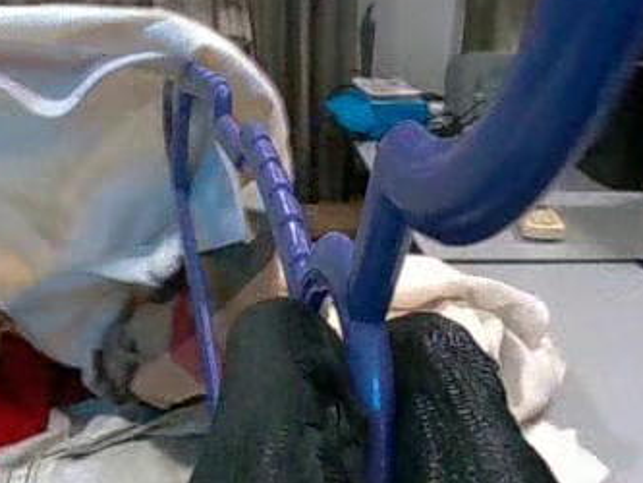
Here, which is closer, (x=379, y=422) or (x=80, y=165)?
(x=379, y=422)

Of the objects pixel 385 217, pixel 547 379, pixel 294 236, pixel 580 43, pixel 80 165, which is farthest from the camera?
pixel 547 379

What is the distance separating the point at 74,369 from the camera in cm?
35.2

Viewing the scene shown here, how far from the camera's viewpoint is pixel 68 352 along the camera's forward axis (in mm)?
310

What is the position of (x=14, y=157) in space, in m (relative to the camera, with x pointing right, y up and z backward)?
(-0.109, 0.030, -0.272)

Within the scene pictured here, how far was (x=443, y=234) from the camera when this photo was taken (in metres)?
0.064

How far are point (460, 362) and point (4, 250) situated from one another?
249 millimetres

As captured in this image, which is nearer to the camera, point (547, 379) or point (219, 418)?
point (219, 418)

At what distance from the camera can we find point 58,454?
290 mm

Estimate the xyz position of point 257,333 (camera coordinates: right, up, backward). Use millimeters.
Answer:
(-7, -10, -82)

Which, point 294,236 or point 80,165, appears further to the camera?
point 80,165

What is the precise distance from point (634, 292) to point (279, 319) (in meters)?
0.705

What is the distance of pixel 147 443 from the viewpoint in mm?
299

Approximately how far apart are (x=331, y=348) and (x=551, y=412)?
444 mm

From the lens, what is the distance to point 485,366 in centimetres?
8.2

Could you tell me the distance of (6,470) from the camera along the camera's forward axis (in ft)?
0.915

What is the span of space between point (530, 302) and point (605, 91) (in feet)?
1.436

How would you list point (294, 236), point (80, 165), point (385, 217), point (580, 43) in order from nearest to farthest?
point (580, 43), point (385, 217), point (294, 236), point (80, 165)

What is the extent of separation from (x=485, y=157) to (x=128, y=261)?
0.758 ft

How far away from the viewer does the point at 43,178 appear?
276mm

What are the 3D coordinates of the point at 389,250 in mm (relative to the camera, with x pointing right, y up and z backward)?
(7, -1, -77)

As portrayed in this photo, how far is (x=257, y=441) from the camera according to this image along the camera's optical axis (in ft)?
0.212

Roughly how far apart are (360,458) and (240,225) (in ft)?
0.567
